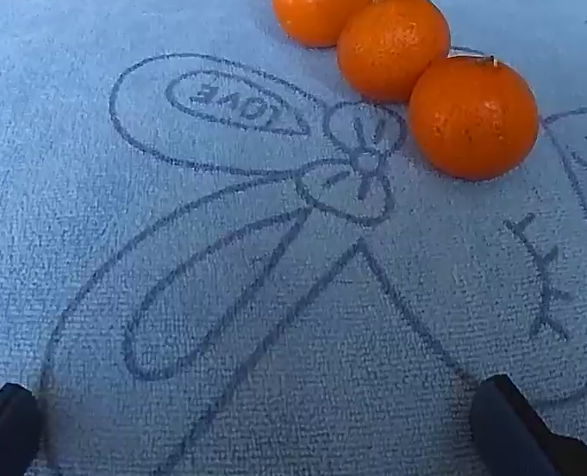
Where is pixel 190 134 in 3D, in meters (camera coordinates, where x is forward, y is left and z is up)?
(0.163, 0.032, 0.033)

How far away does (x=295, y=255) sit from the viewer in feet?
0.446

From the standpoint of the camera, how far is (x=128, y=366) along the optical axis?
0.377 ft

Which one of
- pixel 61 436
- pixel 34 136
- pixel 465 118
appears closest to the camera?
pixel 61 436

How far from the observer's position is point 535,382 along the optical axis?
11.4 cm

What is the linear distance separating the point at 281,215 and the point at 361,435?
6.3 centimetres

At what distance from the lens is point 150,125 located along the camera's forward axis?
16.5 cm

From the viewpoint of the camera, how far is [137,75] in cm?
18.2

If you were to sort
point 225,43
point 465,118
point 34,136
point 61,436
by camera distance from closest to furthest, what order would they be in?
1. point 61,436
2. point 465,118
3. point 34,136
4. point 225,43

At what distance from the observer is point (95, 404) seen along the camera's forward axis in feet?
0.358

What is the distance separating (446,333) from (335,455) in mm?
40

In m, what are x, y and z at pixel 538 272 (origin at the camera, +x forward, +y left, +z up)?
(0.132, -0.066, -0.009)

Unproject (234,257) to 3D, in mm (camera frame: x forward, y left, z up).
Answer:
(135, 15, -5)

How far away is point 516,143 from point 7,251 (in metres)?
0.145

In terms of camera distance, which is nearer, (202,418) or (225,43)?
(202,418)

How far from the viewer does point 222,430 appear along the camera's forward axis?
0.107 meters

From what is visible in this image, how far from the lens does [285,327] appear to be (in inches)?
4.83

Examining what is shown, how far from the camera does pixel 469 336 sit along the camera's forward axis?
12.2 cm

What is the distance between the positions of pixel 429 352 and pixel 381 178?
0.182 ft

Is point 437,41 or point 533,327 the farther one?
point 437,41

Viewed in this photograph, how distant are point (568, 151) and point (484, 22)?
3.18 inches

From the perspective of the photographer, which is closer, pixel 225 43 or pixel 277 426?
pixel 277 426

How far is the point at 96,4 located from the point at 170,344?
0.179 meters
